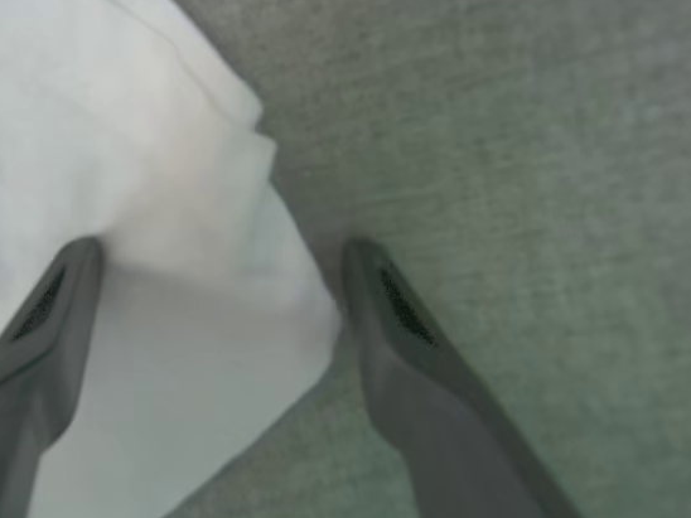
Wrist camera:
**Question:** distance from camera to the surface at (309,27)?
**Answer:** 11 cm

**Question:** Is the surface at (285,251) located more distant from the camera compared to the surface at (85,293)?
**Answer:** yes

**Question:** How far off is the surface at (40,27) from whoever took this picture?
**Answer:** 11 cm

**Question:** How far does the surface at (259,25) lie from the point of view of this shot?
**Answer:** 11 cm

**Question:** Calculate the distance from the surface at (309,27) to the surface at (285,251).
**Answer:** 4 cm

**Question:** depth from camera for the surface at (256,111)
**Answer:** 11 cm

